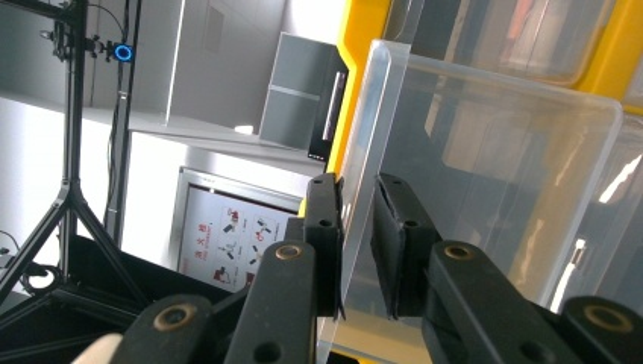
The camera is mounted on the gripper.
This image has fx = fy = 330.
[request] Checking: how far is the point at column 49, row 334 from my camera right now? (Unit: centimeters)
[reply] Roughly 119.7 cm from the viewpoint.
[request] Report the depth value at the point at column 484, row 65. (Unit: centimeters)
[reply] Estimated at 13.5 cm.
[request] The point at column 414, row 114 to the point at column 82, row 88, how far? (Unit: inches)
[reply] About 55.8 in apart.
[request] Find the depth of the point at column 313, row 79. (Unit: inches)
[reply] About 70.8 in from the camera.
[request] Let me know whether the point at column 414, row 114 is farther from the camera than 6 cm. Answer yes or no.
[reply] Yes
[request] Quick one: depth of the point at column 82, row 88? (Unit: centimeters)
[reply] Close to 117.1 cm.
